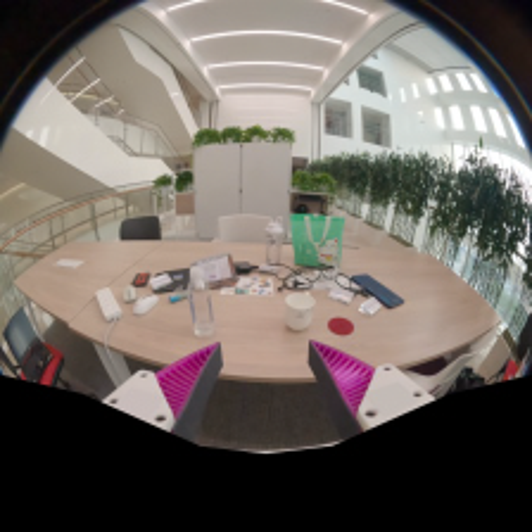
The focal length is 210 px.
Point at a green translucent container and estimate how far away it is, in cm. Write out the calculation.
Position in the image: (317, 241)
Opposite edges: (293, 241), (340, 241)
Span in the image = 340 − 293 = 47 px
Physical span ≈ 24.0 cm
Distance = focal length × physical span / span in the image = 210 × 24.0 / 47 = 107.2 cm
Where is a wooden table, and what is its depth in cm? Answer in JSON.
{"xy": [262, 333], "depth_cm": 60.7}
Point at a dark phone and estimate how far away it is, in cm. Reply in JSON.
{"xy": [376, 293], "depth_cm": 80.5}
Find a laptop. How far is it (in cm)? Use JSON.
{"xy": [210, 271], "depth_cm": 93.4}
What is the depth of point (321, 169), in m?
5.670
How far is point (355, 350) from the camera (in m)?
0.533
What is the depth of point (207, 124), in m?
6.837
